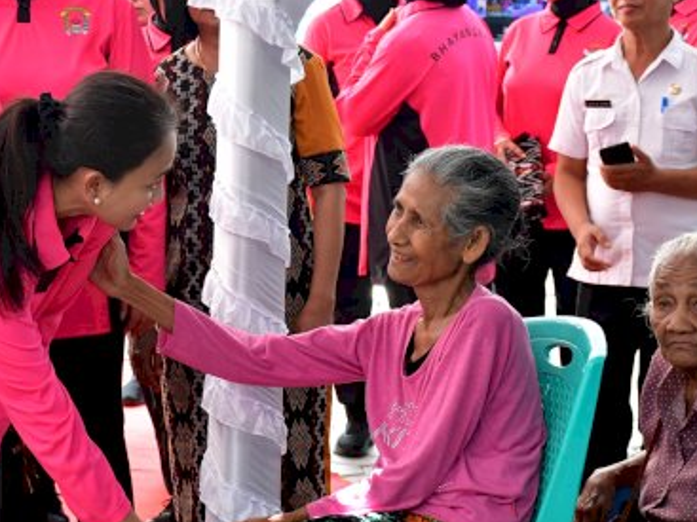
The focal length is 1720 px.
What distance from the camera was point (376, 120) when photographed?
4784 mm

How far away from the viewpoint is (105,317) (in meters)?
3.28

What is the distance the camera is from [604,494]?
300 centimetres

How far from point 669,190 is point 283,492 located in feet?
3.77

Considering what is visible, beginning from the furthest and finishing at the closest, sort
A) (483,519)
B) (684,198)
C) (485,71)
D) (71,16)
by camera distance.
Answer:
1. (485,71)
2. (684,198)
3. (71,16)
4. (483,519)

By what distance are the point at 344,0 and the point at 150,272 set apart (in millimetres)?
2406

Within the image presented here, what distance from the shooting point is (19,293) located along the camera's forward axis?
228 centimetres

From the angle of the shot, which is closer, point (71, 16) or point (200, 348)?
point (200, 348)

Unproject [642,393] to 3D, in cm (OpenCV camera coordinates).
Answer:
(51, 23, 302)

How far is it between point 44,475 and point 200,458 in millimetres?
320

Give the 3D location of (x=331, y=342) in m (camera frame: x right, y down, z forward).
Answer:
(-0.03, 0.13, 2.80)

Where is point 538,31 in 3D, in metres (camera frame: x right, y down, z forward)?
(0.54, -0.65, 4.92)

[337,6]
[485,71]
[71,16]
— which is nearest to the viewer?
[71,16]

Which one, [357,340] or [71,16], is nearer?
[357,340]

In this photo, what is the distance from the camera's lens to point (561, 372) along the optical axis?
2693mm

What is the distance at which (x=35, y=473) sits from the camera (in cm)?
329

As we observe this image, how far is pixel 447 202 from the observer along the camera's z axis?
2.67 m

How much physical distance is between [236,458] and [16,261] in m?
0.85

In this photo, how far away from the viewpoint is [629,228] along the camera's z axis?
402cm

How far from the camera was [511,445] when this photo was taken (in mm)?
2599

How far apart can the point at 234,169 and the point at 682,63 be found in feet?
4.93

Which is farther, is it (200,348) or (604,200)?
(604,200)

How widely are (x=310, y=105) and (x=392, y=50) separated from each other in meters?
1.26
